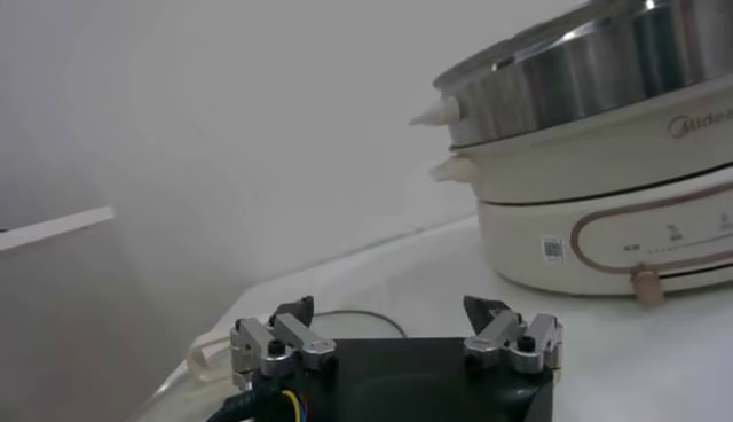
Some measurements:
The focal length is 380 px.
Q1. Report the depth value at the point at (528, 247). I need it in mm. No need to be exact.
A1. 329

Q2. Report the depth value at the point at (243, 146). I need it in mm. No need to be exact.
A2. 691

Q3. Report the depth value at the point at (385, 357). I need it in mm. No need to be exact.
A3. 163

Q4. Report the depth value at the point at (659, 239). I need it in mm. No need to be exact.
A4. 258

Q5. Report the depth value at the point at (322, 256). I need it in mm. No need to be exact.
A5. 733

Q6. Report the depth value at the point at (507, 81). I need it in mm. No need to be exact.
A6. 294

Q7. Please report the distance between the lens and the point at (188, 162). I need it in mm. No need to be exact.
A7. 696

